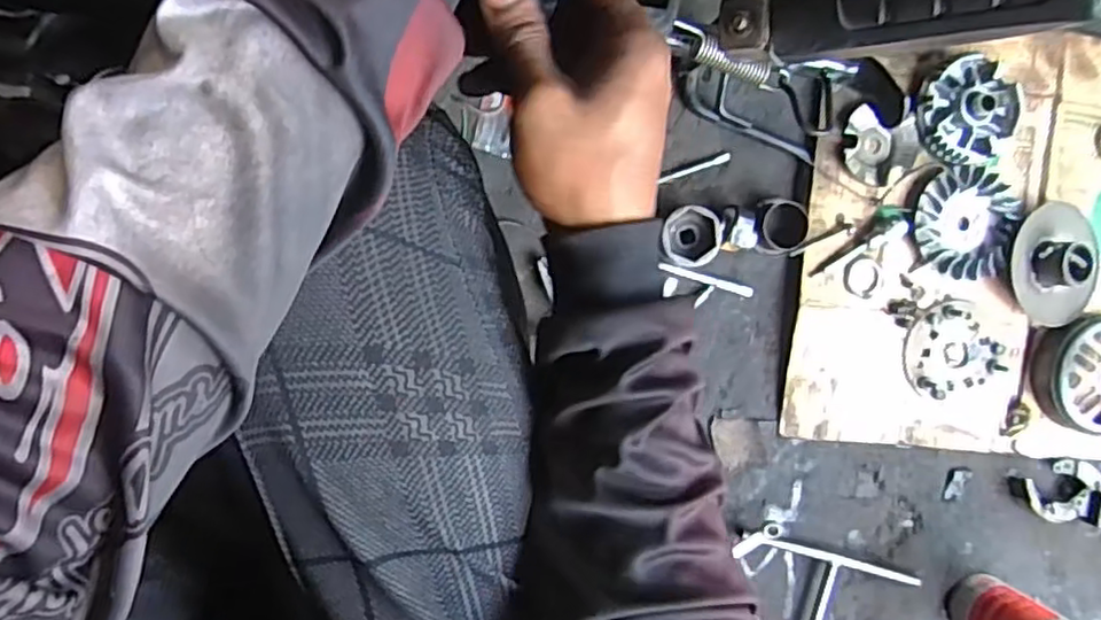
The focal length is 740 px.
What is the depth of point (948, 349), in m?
0.72
